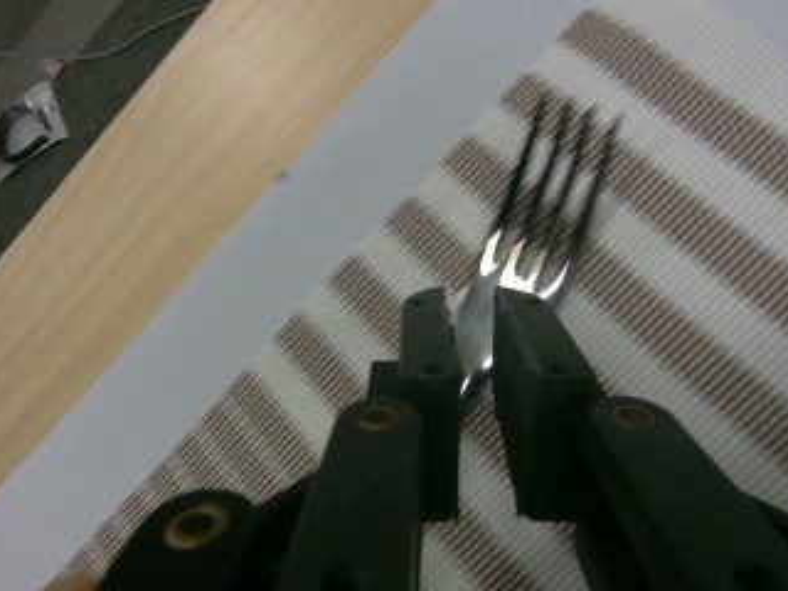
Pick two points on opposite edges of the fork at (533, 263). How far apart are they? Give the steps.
Physical size ≈ 2.4 cm
Edge pixels: (485, 244), (572, 278)
Apparent size = √((572 − 485)² + (278 − 244)²) = 93 px
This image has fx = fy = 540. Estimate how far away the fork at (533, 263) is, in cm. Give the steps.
Distance = focal length × physical size / apparent size = 540 × 2.4 / 93 = 13.9 cm
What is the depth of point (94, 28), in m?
1.251
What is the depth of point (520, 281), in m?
0.136
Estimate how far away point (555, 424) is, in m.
0.075
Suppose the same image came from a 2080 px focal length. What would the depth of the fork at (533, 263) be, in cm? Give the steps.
Distance = focal length × physical size / apparent size = 2080 × 2.4 / 93 = 53.7 cm
